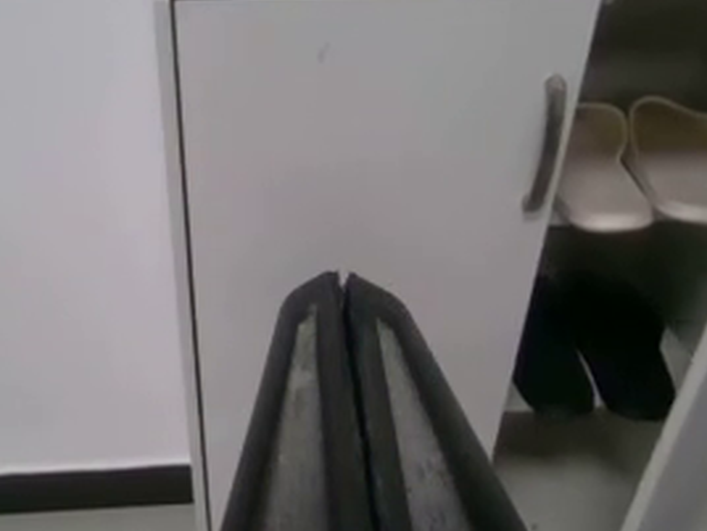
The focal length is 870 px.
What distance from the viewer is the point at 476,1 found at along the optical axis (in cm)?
50.3

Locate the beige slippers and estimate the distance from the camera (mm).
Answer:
[647, 159], 743 mm

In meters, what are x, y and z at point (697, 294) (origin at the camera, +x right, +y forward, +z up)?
(0.331, 0.875, -0.031)

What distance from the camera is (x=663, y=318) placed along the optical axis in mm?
931

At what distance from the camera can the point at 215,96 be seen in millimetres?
497

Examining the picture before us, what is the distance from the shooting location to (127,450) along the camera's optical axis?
3.420 feet

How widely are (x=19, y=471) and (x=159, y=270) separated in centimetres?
35.7

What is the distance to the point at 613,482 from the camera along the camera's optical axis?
40.56 inches

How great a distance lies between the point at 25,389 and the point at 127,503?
8.70 inches

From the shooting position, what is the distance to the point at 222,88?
1.630 feet

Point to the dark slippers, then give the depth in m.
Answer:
(589, 350), 0.881 m

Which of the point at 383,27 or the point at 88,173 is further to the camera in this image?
the point at 88,173

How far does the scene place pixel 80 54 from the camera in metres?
0.753

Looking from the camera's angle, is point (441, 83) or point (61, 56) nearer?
point (441, 83)

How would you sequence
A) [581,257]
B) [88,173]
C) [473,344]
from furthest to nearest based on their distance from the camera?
1. [581,257]
2. [88,173]
3. [473,344]

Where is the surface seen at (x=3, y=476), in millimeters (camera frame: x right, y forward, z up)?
(-435, 1021, -262)

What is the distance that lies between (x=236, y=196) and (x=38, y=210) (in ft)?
1.230

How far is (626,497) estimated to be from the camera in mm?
997

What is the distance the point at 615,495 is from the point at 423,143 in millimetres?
633
